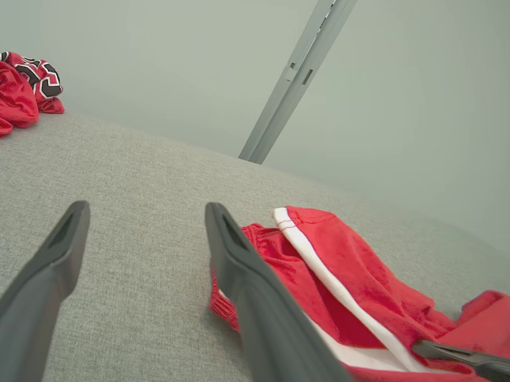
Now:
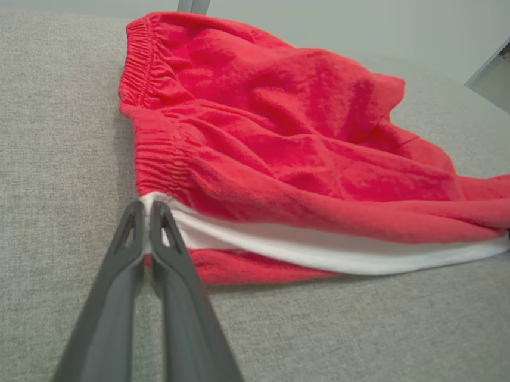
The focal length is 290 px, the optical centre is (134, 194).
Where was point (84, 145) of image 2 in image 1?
[171, 250]
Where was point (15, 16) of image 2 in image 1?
[134, 139]
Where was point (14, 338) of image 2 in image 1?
[114, 367]
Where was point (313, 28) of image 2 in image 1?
[372, 177]
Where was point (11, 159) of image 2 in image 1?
[125, 249]
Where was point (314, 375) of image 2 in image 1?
out of view
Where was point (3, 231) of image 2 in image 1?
[116, 296]
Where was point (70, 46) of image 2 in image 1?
[169, 171]
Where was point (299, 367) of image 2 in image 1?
out of view
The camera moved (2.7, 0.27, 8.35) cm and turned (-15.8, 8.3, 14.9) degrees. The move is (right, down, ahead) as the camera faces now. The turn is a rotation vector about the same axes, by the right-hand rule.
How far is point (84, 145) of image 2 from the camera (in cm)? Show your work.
Match in image 1: (171, 250)
Lens distortion: small
Corrected for the turn = (171, 250) rotated by (15.8, -8.3, -14.9) degrees = (131, 164)
Shift in x = 131 - 84 = 47 px
Pixels from centre = 131 - 134 = -3 px
Depth = (focal length * move right - pixels from centre * move ahead) / shift = (290 * 2.7 - (-3) * 8.35) / 47 = (783 - (-25.05)) / 47 = 808.05 / 47 = 17.2 cm
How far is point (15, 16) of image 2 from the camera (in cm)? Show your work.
Match in image 1: (134, 139)
Lens distortion: small
Corrected for the turn = (134, 139) rotated by (15.8, -8.3, -14.9) degrees = (63, 56)
Shift in x = 63 - 15 = 48 px
Pixels from centre = 63 - 134 = -71 px
Depth = (focal length * move right - pixels from centre * move ahead) / shift = (290 * 2.7 - (-71) * 8.35) / 48 = (783 - (-592.85)) / 48 = 1375.85 / 48 = 28.7 cm
